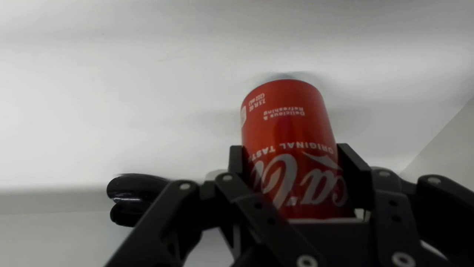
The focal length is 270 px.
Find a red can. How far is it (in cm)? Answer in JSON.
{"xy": [293, 171], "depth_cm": 12.9}
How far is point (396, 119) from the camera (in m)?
0.227
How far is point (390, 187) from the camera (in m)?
0.117
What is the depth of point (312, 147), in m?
0.137
